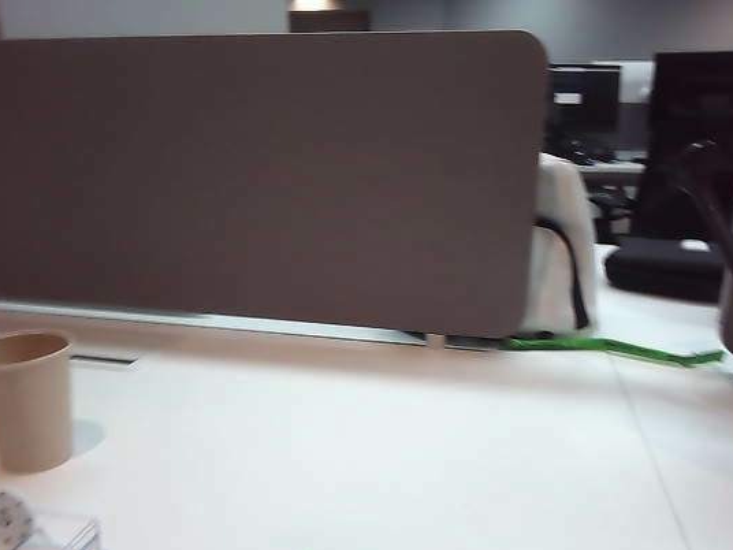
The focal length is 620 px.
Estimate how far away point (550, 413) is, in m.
0.580
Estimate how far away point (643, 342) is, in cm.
76.5
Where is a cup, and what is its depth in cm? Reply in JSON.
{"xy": [18, 370], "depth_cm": 44.1}
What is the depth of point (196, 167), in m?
0.714
